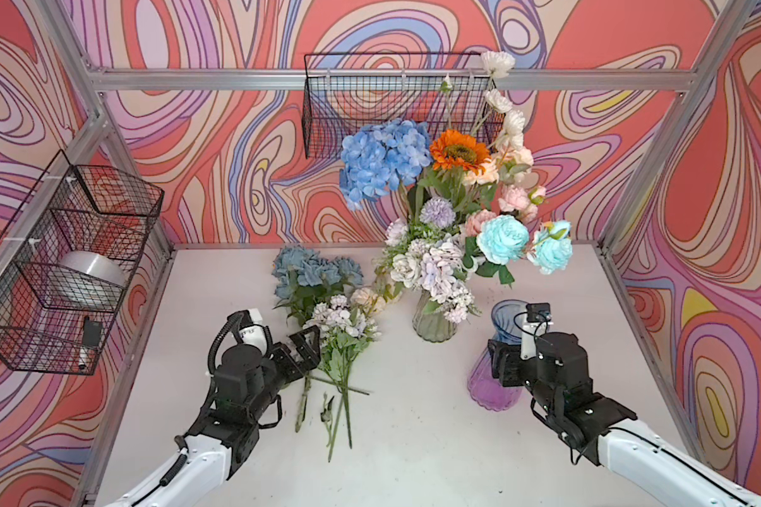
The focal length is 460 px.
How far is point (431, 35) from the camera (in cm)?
89.8
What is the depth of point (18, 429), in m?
0.744
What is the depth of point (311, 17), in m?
0.868
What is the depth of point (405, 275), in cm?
81.5
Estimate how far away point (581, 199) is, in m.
1.191
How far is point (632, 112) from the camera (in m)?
1.012
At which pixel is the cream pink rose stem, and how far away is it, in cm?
(508, 164), 85.3 cm
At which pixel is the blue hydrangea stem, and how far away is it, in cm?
(380, 158), 72.2 cm
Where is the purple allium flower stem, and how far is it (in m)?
(437, 211), 0.822 m
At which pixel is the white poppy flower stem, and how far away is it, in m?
(497, 62), 0.767 m
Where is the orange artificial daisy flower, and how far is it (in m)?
(452, 148), 0.771 m
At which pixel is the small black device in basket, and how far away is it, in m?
(91, 333), 0.741 m
